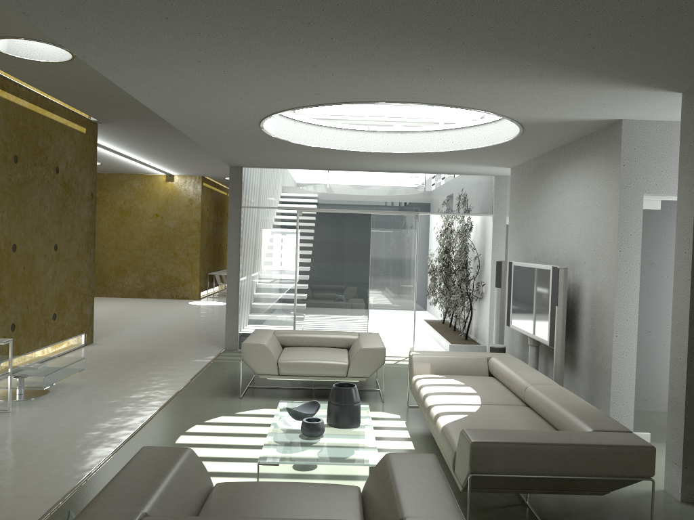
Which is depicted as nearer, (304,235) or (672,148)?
(672,148)

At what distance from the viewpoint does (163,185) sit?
15881 mm

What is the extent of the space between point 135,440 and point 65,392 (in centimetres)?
185

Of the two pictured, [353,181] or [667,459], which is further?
[353,181]

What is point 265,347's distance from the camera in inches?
241

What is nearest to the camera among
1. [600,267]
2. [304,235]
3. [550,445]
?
[550,445]

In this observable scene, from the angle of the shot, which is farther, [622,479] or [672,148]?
[672,148]

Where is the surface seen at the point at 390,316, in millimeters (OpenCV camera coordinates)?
(644, 834, 8860)

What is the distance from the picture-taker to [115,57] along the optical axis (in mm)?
3648

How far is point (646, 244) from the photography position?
5090 millimetres

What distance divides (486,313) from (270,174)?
152 inches

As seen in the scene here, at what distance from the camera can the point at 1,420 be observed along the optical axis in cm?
519

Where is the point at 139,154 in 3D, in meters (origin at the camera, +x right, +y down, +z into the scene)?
(-4.18, -2.14, 12.12)

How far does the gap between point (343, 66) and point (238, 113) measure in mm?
1710

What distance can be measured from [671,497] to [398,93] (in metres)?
3.31

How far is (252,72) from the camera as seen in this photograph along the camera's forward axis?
3864 mm

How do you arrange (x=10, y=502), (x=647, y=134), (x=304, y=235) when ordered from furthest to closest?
1. (x=304, y=235)
2. (x=647, y=134)
3. (x=10, y=502)

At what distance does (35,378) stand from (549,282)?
5139 mm

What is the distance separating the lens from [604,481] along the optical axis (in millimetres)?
3299

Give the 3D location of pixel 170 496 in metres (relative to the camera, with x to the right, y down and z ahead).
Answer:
(-0.74, 0.99, 2.52)

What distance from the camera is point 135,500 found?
2.36 metres

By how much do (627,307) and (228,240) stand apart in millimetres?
5656

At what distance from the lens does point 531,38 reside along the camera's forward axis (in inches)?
122
